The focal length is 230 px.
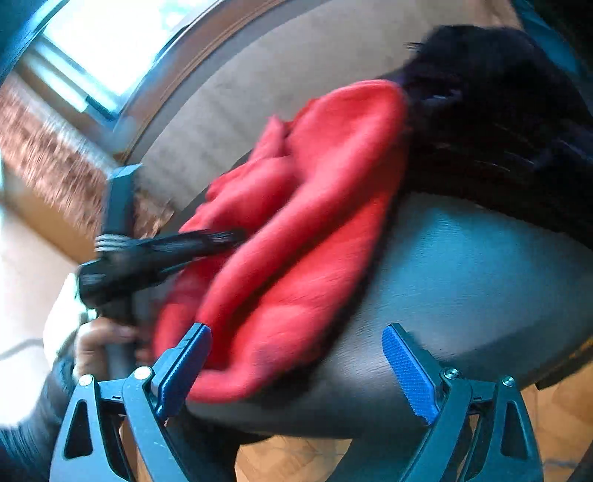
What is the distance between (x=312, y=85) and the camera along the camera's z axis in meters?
0.550

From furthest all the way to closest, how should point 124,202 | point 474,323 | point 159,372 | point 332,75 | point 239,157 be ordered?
point 239,157, point 332,75, point 124,202, point 474,323, point 159,372

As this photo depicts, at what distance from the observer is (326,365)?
153 millimetres

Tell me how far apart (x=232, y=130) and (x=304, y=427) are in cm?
80.3

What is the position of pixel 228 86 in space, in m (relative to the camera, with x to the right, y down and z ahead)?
(-0.216, -0.529, 0.533)

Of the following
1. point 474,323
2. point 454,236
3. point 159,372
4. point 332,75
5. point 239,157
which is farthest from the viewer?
point 239,157

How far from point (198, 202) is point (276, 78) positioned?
44.0 cm

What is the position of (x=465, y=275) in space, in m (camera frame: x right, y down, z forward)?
(0.111, 0.011, 0.123)

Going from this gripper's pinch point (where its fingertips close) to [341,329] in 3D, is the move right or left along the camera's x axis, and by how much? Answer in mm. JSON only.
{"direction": "right", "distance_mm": 31}

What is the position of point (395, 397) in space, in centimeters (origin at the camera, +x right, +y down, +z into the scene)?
(6.0, 8.6, 11.4)

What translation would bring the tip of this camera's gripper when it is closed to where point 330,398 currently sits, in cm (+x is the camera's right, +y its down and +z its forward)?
(2.1, 6.1, 0.9)

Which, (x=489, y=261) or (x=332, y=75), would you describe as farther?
(x=332, y=75)

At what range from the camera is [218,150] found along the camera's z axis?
2.377ft

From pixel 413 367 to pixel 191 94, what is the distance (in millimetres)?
826

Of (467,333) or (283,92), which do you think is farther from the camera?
(283,92)

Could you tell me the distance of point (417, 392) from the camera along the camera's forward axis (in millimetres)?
68

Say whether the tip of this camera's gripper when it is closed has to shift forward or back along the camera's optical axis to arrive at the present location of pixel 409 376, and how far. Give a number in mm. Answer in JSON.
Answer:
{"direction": "back", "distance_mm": 51}

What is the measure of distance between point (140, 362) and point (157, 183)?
34.44 inches

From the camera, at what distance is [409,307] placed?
0.455 feet

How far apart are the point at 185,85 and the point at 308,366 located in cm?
80.3

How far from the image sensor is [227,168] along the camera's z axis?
791 millimetres

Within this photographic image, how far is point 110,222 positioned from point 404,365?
267 mm

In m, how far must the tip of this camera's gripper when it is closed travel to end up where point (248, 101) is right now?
0.717

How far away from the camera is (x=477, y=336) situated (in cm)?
10.0

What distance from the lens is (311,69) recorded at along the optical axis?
1.657ft

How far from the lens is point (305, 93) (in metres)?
0.572

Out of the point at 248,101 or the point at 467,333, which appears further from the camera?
the point at 248,101
